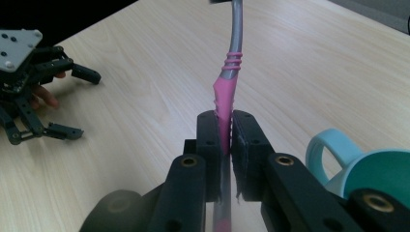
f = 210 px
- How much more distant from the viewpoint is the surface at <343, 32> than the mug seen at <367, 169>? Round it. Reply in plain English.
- Seen from the camera, the surface at <343, 32> lies further off than the mug seen at <367, 169> by about 17 centimetres.
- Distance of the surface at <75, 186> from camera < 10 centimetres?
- no
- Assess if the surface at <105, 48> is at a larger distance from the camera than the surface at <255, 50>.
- yes
